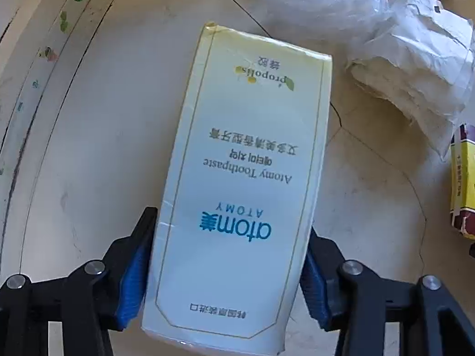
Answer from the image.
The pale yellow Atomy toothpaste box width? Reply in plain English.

My estimate is 2.1 inches.

